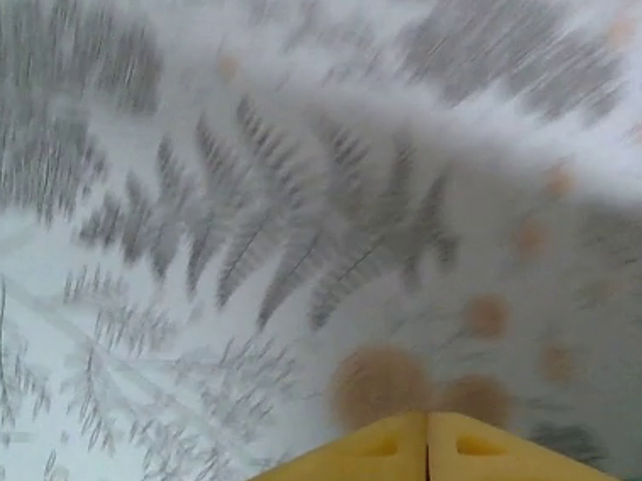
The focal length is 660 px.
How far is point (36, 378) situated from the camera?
0.265 meters

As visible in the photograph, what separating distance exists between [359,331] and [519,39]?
0.169 m

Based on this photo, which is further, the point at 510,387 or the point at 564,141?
the point at 564,141

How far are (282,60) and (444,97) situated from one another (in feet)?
0.257

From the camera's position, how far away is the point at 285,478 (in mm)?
75

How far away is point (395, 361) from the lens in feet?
0.917

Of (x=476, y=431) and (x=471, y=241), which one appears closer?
(x=476, y=431)

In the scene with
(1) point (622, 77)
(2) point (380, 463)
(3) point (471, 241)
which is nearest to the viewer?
(2) point (380, 463)

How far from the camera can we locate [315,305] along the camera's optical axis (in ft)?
0.923

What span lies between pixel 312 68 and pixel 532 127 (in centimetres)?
11.0

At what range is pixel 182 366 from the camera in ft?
0.888

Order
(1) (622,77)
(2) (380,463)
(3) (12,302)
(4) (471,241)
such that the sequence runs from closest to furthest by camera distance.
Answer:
(2) (380,463) → (3) (12,302) → (4) (471,241) → (1) (622,77)

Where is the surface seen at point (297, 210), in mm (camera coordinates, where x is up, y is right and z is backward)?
(13, -10, -289)

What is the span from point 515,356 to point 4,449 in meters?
0.202

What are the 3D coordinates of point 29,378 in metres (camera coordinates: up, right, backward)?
(-0.051, -0.107, -0.264)

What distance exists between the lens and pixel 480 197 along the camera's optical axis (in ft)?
0.986

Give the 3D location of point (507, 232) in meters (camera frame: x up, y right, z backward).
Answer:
(0.003, 0.086, -0.298)

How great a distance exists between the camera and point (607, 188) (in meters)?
0.309

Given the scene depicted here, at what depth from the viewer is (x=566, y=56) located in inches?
12.74

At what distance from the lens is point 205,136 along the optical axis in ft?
0.960

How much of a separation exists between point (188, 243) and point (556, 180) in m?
0.172

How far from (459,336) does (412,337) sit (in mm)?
21

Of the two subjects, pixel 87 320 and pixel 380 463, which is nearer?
pixel 380 463
